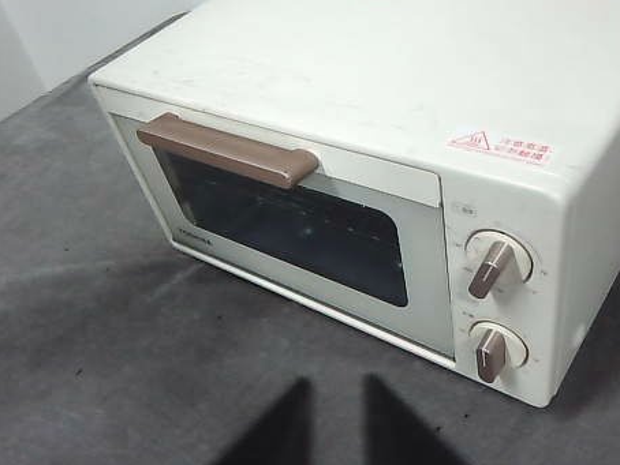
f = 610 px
Of the pair the point at column 139, row 274 and the point at column 287, row 424, the one farther out is the point at column 139, row 274.
The point at column 358, row 304 appears at a camera distance of 450 millimeters.
The distance from the camera to the point at column 559, row 142 comes out to 296 millimeters.
The z-distance from the camera to the point at column 485, row 407 is 420 millimeters.
The point at column 421, row 363 lies at roughly 457 millimeters from the camera.
In camera coordinates, the point at column 52, row 342 has a depth of 552 millimeters.
The distance from the point at column 358, row 304 to the point at column 52, row 342 is 284 millimeters.
The estimated distance from the point at column 287, row 424 to the point at column 139, row 274 is 524 millimeters.
